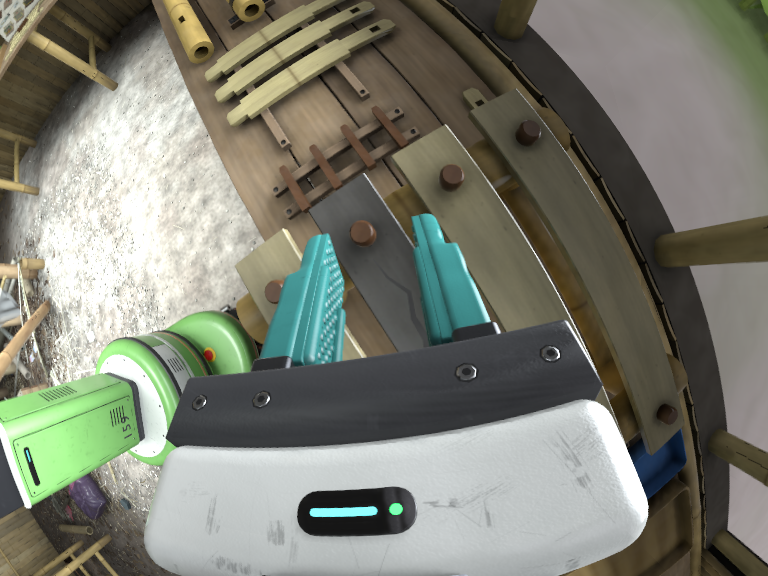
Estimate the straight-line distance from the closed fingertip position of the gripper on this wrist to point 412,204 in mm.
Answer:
70

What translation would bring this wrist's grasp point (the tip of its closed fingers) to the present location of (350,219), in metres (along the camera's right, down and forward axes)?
(-0.017, -0.025, 0.049)

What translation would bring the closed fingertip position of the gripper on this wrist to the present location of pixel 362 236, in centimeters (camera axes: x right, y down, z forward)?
(-0.8, -1.2, 3.4)

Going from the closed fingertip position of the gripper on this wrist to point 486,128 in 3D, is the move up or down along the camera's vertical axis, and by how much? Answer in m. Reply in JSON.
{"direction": "up", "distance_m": 0.089}

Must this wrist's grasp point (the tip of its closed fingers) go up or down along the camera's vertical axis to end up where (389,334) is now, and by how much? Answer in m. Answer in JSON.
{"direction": "down", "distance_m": 0.046}

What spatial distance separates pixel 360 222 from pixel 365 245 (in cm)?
1.4

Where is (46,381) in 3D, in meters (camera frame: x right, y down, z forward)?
(-2.326, 0.644, 1.326)

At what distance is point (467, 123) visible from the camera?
0.368 metres

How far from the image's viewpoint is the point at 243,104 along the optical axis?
36.9cm

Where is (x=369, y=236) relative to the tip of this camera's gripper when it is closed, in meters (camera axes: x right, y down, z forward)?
(-0.004, -0.012, 0.034)

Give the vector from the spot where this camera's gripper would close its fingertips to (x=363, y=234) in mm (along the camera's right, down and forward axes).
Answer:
(-8, -13, 34)

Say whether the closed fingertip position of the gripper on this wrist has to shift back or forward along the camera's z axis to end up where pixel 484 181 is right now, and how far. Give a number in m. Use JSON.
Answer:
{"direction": "forward", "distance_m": 0.042}

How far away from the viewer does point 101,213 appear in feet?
4.066

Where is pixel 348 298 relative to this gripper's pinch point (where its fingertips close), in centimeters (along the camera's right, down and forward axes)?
(-3.8, 3.0, 23.1)

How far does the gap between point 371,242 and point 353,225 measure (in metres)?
0.015

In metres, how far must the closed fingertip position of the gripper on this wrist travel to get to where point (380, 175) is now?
0.255

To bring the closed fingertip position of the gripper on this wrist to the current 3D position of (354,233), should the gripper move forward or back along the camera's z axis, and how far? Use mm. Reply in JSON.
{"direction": "forward", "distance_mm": 34}

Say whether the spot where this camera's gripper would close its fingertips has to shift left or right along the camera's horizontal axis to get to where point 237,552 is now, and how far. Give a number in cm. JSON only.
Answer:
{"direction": "left", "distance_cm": 2.0}

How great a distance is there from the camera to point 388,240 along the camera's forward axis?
0.200 m

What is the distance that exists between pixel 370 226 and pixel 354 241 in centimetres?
1.3
